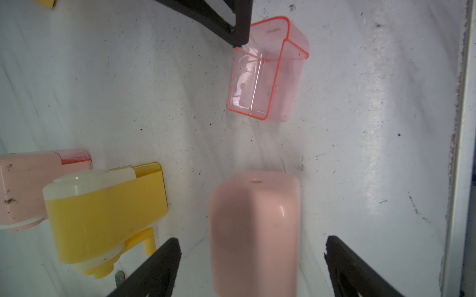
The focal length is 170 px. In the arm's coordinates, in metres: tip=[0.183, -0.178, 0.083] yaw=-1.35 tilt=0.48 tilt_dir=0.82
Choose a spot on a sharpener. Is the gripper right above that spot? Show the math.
Sharpener: at (253, 218)
Where the gripper would land: (243, 242)
Gap right in the image ≈ 0.007 m
Gap up in the image ≈ 0.017 m
Image right, in the arm's axes = (cos(yaw), sin(yaw)) = (cos(-1.35), sin(-1.35)) = (0.219, -0.976)
Image up, in the arm's axes = (-sin(yaw), cos(yaw)) = (0.976, 0.219)
Move = gap right × image right + gap up × image up = 0.007 × (0.219, -0.976) + 0.017 × (0.976, 0.219) = (0.018, -0.003) m
Target = tip + move = (0.183, -0.178) + (0.018, -0.003) = (0.201, -0.181) m
Distance to move = √(0.018² + (-0.003)²) = 0.018 m
Lined up (within 0.02 m)? 0.018 < 0.02, so yes
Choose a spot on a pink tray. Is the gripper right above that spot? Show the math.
Pink tray: at (260, 84)
Where the gripper would land: (243, 242)
Gap right in the image ≈ -0.004 m
Gap up in the image ≈ 0.101 m
Image right, in the arm's axes = (cos(yaw), sin(yaw)) = (cos(-1.35), sin(-1.35)) = (0.219, -0.976)
Image up, in the arm's axes = (-sin(yaw), cos(yaw)) = (0.976, 0.219)
Move = gap right × image right + gap up × image up = -0.004 × (0.219, -0.976) + 0.101 × (0.976, 0.219) = (0.098, 0.026) m
Target = tip + move = (0.183, -0.178) + (0.098, 0.026) = (0.281, -0.152) m
Distance to move = √(0.098² + 0.026²) = 0.101 m
Lined up (within 0.02 m)? 0.101 ≥ 0.02, so no
